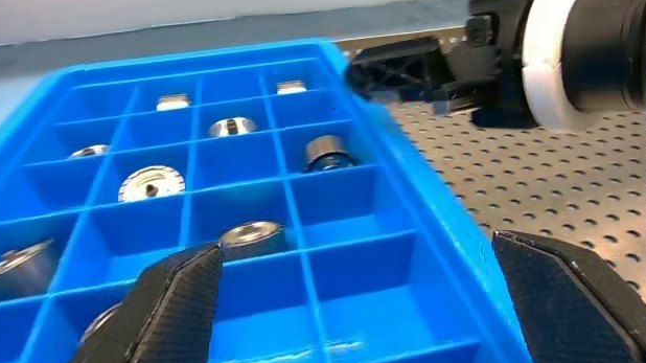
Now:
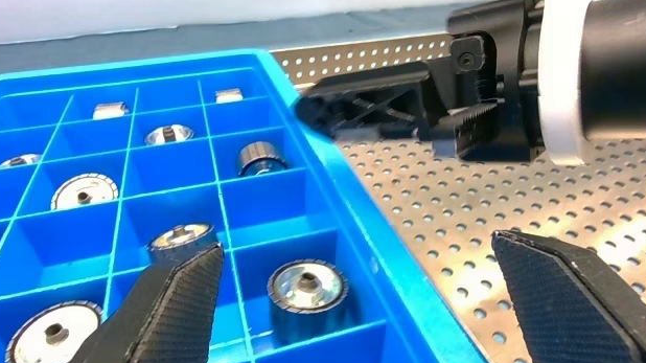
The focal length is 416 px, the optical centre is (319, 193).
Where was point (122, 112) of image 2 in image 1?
[186, 104]
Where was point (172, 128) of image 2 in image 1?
[235, 120]
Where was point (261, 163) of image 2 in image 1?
[329, 158]
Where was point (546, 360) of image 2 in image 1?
on the gripper
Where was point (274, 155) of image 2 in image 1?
[342, 150]
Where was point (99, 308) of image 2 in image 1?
hidden
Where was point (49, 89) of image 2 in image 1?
[117, 79]
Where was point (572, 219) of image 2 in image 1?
out of view
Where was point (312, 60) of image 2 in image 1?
hidden
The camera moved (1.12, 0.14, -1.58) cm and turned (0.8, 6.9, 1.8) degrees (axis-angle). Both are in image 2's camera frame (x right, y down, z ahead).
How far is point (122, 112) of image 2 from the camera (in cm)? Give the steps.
In image 1: (186, 104)
Lens distortion: small
Without the rotation = (186, 104) rotated by (-0.8, -6.9, -1.8) degrees = (126, 111)
Disparity in x = 126 - 122 = 4 px, too small to triangulate
Estimated depth ~ 32.8 cm
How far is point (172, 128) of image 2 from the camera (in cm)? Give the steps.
In image 1: (235, 120)
Lens distortion: small
Without the rotation = (235, 120) rotated by (-0.8, -6.9, -1.8) degrees = (179, 127)
Disparity in x = 179 - 172 = 7 px, too small to triangulate
Estimated depth ~ 29.9 cm
